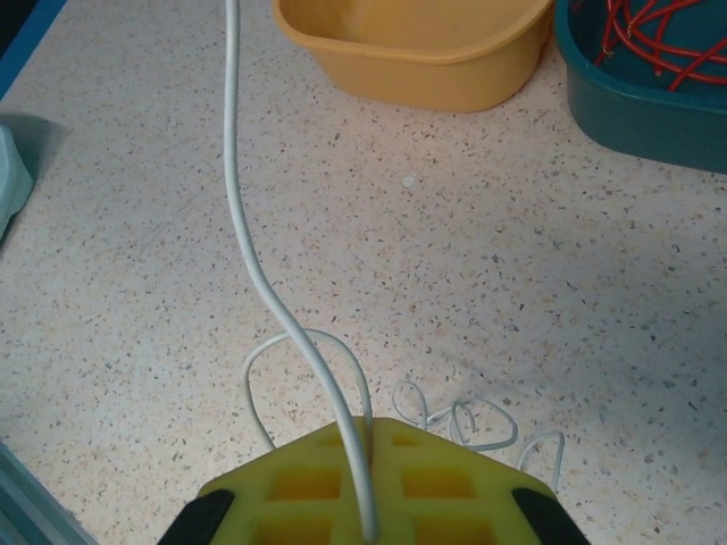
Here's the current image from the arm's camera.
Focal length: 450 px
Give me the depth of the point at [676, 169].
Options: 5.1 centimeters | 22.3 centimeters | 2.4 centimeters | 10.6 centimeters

22.3 centimeters

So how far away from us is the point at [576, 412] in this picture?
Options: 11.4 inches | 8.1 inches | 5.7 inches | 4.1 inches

8.1 inches

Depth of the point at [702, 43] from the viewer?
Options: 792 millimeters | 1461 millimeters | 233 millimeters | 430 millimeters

233 millimeters

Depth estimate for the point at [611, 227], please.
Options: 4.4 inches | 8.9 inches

8.9 inches

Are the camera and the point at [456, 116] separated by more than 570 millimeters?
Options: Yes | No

No

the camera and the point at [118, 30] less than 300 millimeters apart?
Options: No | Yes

No

